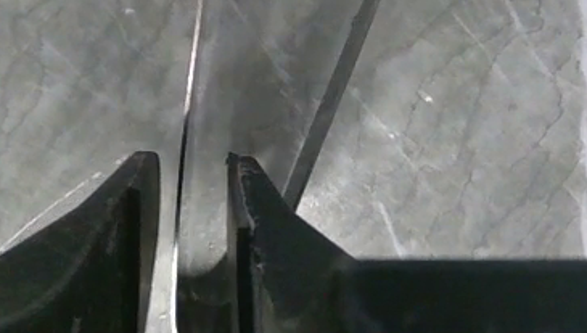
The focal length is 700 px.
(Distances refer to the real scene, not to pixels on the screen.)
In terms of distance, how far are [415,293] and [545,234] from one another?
0.149 metres

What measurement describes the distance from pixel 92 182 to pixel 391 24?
0.249 feet

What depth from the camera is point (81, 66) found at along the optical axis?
14.7 centimetres

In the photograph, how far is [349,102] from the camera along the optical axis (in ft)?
0.512

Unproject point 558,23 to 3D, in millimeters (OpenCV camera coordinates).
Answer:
(56, -31, 153)

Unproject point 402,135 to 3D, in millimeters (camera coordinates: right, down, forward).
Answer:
(24, -7, 160)

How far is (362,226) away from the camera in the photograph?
6.64 inches

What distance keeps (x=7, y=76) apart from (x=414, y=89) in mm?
90

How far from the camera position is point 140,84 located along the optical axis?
0.150 meters

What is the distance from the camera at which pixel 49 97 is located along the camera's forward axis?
0.489ft

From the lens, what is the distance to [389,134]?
16.0 centimetres

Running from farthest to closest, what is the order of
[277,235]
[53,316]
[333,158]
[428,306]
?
1. [333,158]
2. [277,235]
3. [53,316]
4. [428,306]

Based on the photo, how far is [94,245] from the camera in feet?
0.298

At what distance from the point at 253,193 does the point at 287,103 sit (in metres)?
0.044

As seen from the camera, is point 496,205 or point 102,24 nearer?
point 102,24

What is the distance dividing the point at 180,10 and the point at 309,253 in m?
0.073

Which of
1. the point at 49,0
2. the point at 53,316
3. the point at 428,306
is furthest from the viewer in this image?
the point at 49,0

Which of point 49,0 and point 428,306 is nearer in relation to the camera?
point 428,306

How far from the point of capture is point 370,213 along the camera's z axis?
0.167 m

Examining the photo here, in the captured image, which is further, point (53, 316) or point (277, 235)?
point (277, 235)

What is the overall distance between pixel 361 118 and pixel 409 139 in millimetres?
12

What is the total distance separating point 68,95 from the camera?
149 millimetres

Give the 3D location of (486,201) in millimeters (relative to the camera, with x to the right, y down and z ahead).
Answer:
(44, 8, 169)
